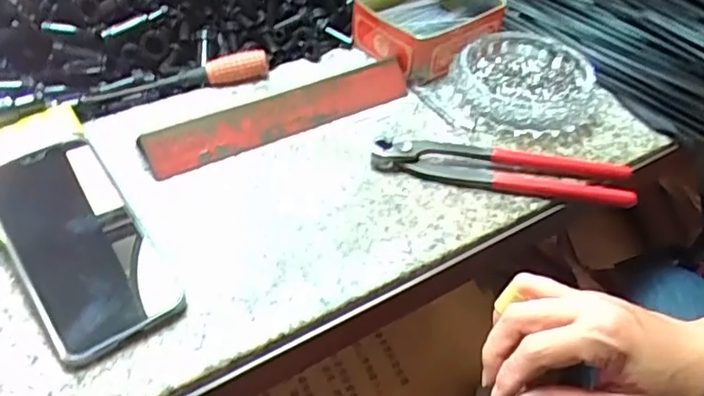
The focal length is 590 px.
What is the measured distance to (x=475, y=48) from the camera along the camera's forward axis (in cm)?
53.9

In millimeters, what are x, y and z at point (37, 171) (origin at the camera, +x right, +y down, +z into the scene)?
(-212, -18, 396)

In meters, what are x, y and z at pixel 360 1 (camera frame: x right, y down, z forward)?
(0.008, -0.181, 0.543)

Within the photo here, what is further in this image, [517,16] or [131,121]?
[517,16]

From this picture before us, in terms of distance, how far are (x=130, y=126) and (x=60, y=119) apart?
2.02 inches

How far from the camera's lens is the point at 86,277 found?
14.09 inches

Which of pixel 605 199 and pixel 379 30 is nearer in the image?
pixel 605 199

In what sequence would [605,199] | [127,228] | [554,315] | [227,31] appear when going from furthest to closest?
[227,31] → [605,199] → [127,228] → [554,315]

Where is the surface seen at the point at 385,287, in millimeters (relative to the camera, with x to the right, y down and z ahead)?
(22, 59, 386)

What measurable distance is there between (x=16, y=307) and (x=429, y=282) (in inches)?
10.28

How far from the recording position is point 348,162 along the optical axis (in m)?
0.462

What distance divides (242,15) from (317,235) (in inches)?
10.69

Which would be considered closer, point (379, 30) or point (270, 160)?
point (270, 160)

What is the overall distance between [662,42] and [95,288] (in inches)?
21.63

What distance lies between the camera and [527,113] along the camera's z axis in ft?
1.596

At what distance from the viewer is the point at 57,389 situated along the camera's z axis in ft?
1.061

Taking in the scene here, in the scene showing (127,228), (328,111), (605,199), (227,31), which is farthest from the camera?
(227,31)

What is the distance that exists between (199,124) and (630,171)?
1.129ft

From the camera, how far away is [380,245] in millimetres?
409

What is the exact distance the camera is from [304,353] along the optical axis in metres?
0.363

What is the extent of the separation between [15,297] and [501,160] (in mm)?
355

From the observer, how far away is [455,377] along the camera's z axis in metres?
1.083

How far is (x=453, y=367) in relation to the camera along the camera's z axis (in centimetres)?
107.8
